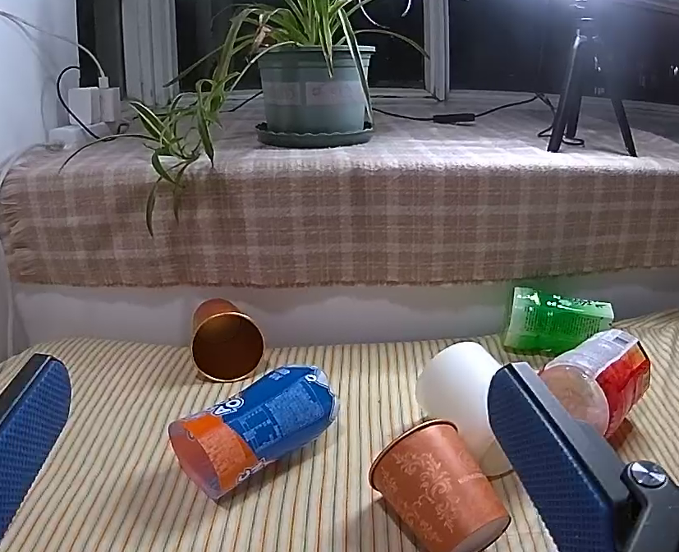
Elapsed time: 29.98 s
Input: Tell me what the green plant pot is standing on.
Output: A dark green saucer
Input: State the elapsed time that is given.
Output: The elapsed time is 29.98 s.
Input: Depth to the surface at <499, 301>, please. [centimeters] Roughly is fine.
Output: 55
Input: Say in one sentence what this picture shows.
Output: It shows a gripper's view of cups and plastic containers scattered on a striped cloth, below a ledge with a potted plant.
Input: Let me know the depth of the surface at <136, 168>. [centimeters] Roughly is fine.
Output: 47
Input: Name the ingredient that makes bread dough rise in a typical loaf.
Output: Yeast
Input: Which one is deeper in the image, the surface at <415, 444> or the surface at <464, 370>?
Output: surface at <464, 370>
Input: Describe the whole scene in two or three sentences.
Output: Several cups and cut-down plastic bottle pieces lie on a striped cloth, with the two blue-padded jaws of a gripper reaching in from the sides. Behind them, a ledge covered with a plaid cloth holds a potted plant, a small black tripod and some cables. The windows at the back are dark.
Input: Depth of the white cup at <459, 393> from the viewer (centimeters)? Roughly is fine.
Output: 37
